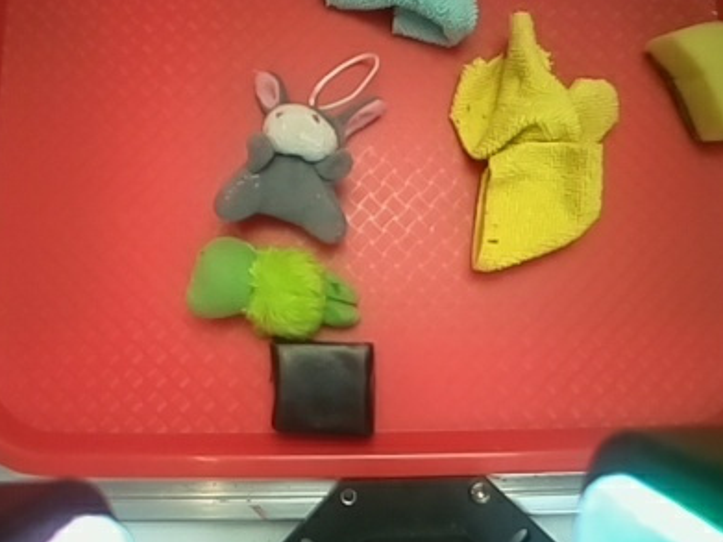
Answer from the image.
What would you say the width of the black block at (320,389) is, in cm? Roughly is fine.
Approximately 4 centimeters.
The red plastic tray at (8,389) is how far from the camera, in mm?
Approximately 274 millimeters.
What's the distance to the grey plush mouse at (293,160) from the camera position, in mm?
Approximately 250 millimeters.
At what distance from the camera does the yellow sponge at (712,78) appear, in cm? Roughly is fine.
Approximately 26 centimeters.
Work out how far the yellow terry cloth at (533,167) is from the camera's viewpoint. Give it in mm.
Approximately 254 millimeters.
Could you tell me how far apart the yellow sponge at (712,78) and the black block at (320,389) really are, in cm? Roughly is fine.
Approximately 22 centimeters.
